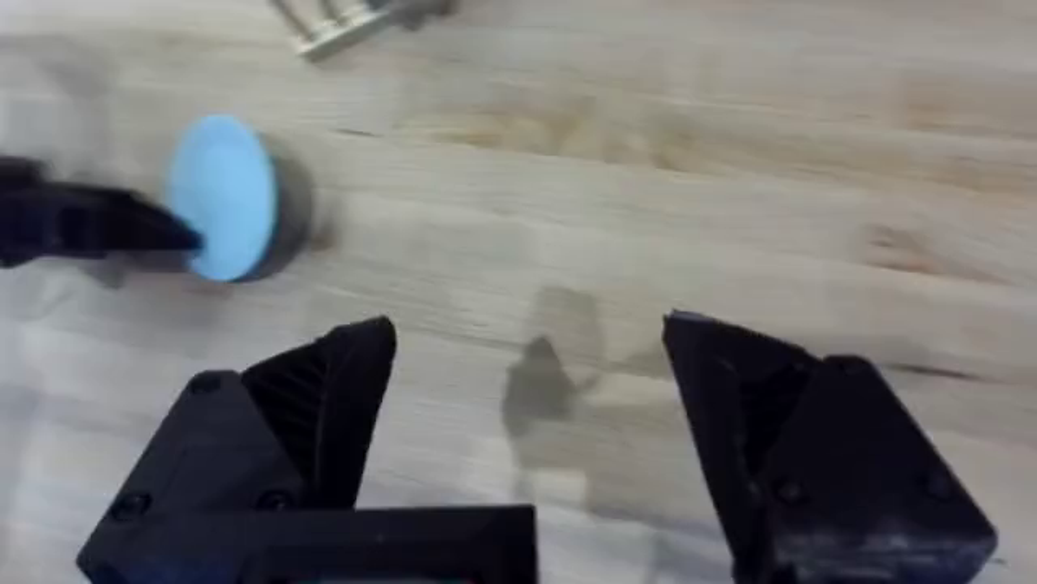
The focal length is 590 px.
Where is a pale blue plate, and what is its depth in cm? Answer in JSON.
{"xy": [221, 187], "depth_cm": 41.4}
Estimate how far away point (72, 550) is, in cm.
41.7
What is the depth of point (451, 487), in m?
0.38
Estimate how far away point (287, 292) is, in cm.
42.0
